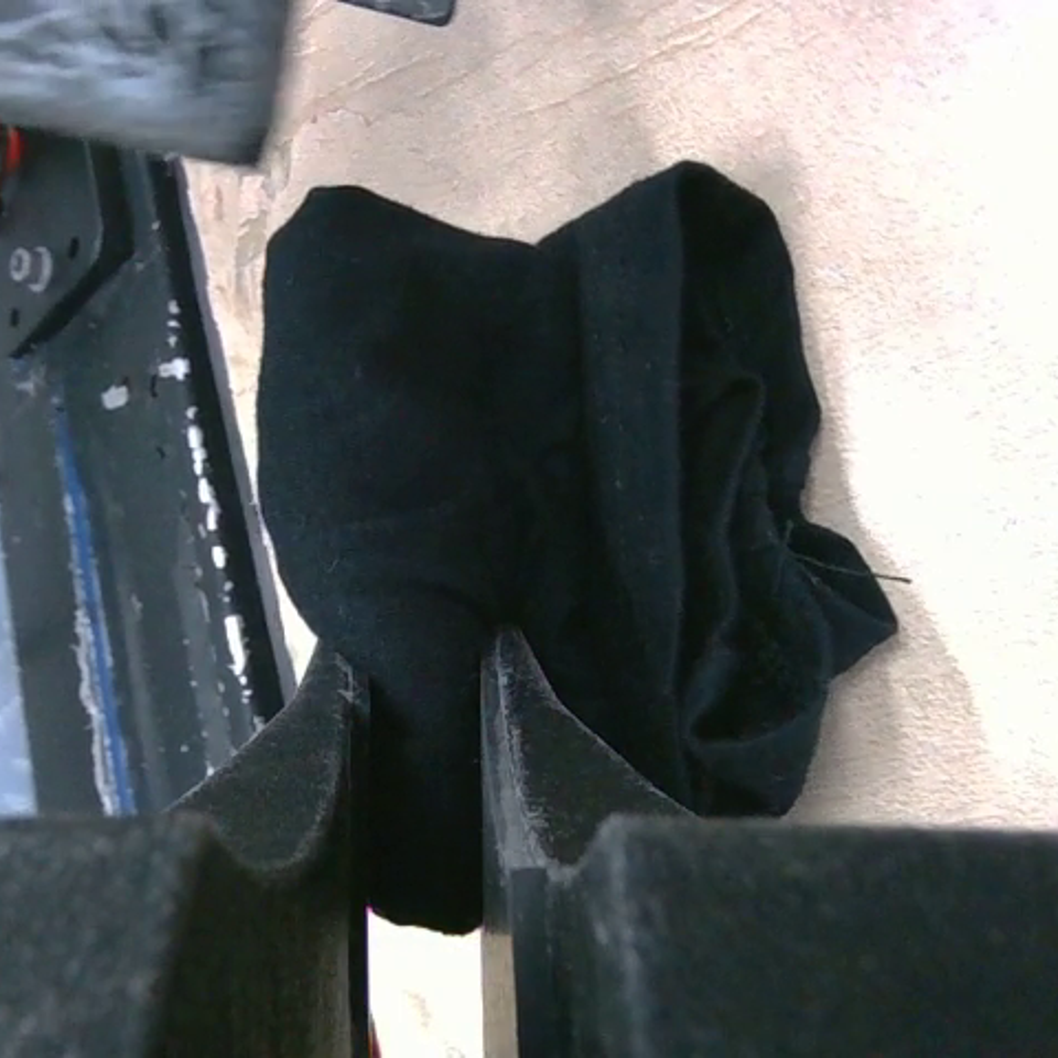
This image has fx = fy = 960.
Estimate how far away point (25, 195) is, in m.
0.290
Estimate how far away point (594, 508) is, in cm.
13.2
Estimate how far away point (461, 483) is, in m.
0.127
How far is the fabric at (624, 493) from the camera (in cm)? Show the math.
Actual size ~ 7.5 cm
Edges: (287, 589), (809, 442)
Apparent size = sqrt((809 - 287)**2 + (589 - 442)**2) = 542 px
Distance = focal length * actual size / apparent size = 960 * 7.5 / 542 = 13.3 cm
